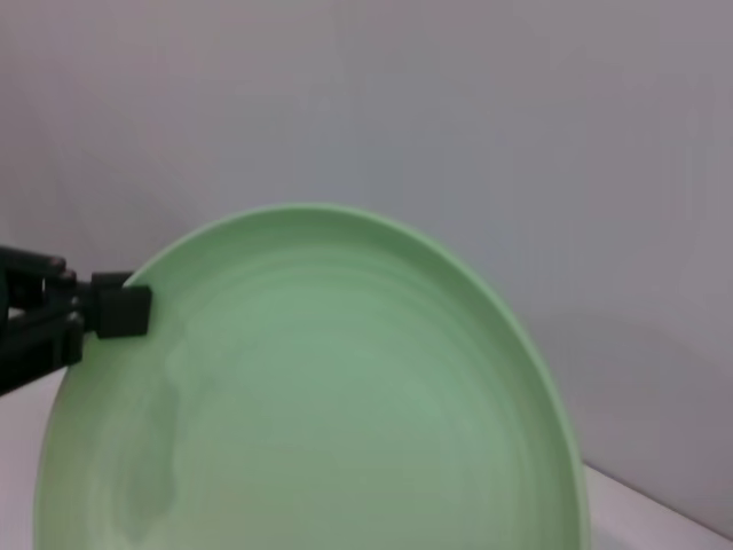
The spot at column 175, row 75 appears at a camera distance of 56.0 centimeters.
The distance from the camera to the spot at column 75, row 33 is 63.7 centimeters.
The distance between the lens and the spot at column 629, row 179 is 34.2 centimeters.
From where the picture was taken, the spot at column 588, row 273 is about 38.5 centimeters away.
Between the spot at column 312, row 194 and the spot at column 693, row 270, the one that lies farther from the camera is the spot at column 312, row 194.
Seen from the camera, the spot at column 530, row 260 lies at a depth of 40.8 centimeters.
